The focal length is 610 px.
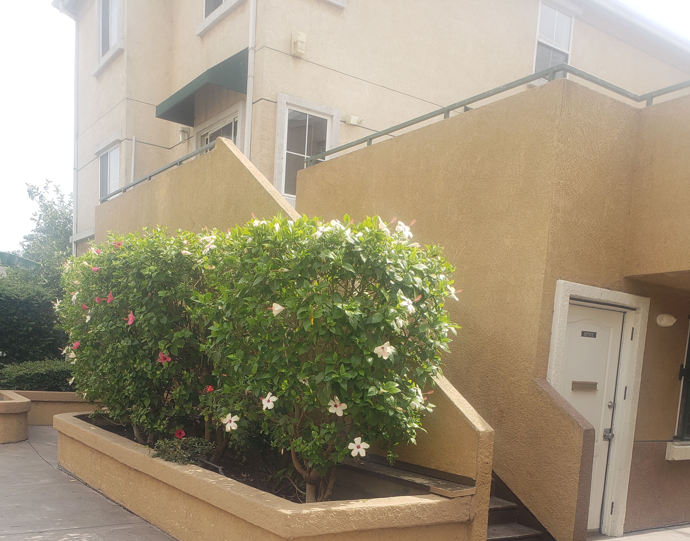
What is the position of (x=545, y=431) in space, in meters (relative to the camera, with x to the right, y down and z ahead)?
(1.73, 1.38, 5.26)

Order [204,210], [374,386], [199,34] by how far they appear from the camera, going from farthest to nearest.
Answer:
[199,34], [204,210], [374,386]

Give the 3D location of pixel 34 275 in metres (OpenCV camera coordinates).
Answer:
(-7.32, 0.11, 14.45)

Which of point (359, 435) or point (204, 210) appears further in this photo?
point (204, 210)

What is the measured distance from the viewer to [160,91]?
1262cm

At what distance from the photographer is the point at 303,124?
9.95 metres

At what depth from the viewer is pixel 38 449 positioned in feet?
27.8

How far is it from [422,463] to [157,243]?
3.39 metres

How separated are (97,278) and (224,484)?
309 centimetres

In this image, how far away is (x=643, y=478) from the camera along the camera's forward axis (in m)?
6.62

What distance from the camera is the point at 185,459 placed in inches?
218

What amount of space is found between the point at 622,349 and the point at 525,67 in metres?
7.68

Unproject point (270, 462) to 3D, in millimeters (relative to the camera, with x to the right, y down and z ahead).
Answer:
(-733, 1882, 5988)

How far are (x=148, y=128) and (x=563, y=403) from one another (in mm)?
10203

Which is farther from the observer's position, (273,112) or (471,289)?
(273,112)

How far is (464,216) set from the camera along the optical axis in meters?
6.25

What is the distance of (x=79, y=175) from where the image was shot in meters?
15.1

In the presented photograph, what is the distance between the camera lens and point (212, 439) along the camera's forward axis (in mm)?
6559

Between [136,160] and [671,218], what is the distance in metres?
9.92

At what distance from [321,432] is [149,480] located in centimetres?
210

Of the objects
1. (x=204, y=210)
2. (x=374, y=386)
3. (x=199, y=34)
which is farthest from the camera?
(x=199, y=34)

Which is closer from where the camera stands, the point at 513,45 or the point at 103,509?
the point at 103,509

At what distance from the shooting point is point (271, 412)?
4.66 meters
